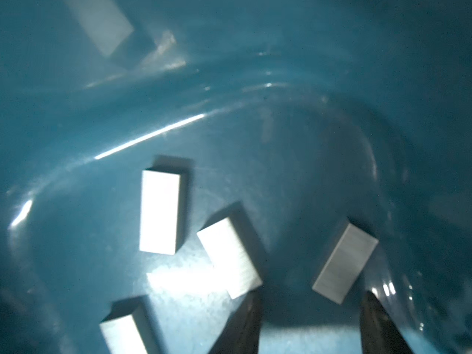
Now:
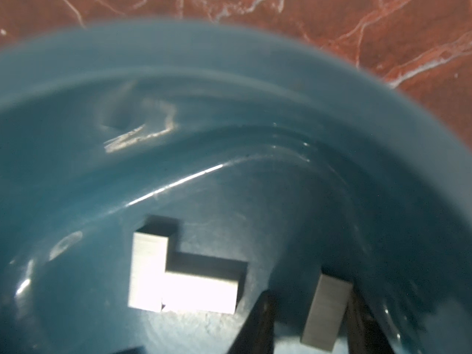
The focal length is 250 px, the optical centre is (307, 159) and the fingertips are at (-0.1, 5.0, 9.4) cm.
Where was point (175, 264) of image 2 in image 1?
[185, 208]
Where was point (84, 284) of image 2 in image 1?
[83, 228]
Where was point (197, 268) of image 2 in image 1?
[207, 216]
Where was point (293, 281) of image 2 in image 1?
[307, 235]
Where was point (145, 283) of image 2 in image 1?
[155, 224]
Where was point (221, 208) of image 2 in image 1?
[234, 153]
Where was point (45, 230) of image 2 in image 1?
[43, 165]
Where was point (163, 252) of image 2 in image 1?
[176, 190]
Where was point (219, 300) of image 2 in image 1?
[230, 249]
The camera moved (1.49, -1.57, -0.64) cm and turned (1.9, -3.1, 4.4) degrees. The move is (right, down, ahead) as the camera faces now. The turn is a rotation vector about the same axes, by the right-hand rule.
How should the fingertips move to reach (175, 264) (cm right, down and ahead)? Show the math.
In image 1: (185, 208)
Lens distortion: small, but non-square pixels can throw off triangulation
Estimated depth ≈ 9.1 cm
Right of the camera ≈ -4.8 cm
Down from the camera ≈ 3.6 cm
From the fingertips = (right, down, depth) - fingertips = (-4.8, 3.6, 9.1) - (-0.1, 5.0, 9.4) = (-4.7, -1.4, -0.3) cm
Is that point where the fingertips would close? maybe
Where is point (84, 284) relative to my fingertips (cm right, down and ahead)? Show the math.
In image 1: (83, 228)
Lens distortion: small, but non-square pixels can throw off triangulation
Estimated depth ≈ 9.5 cm
Right of the camera ≈ -8.5 cm
Down from the camera ≈ 4.4 cm
From the fingertips = (right, down, depth) - fingertips = (-8.5, 4.4, 9.5) - (-0.1, 5.0, 9.4) = (-8.4, -0.6, 0.1) cm
Is that point where the fingertips would close? no
